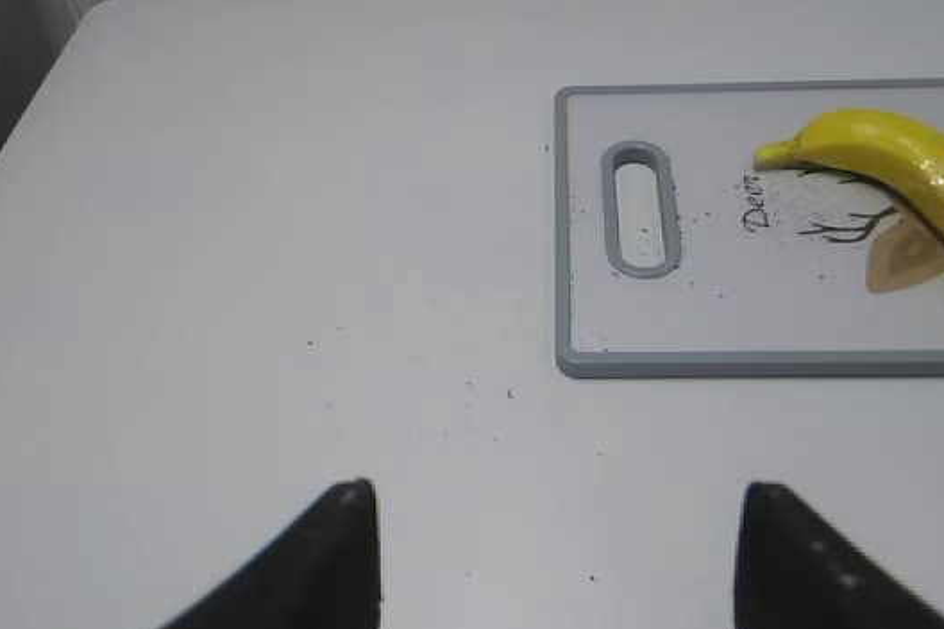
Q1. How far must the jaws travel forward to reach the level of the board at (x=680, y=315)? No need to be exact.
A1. about 0.31m

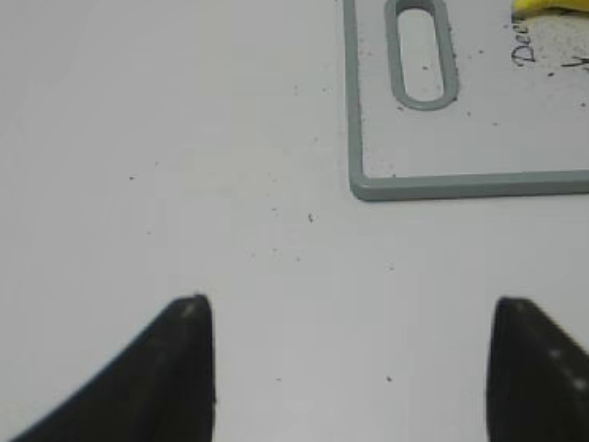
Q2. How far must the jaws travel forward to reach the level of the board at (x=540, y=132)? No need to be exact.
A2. about 0.31m

